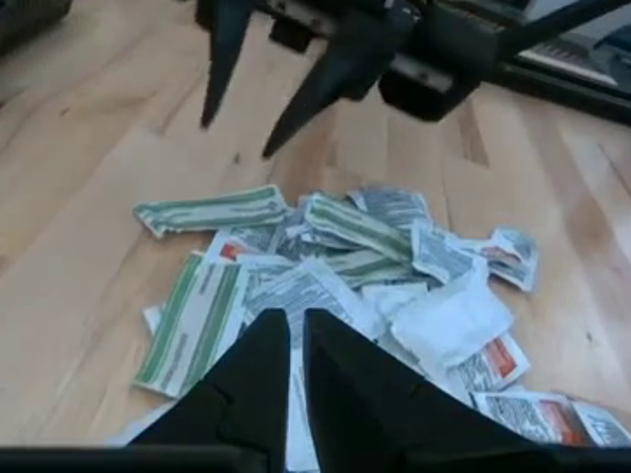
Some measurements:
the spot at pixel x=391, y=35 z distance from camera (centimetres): 26
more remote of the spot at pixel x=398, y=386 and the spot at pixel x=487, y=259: spot at pixel x=487, y=259
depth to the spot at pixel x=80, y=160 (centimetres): 32
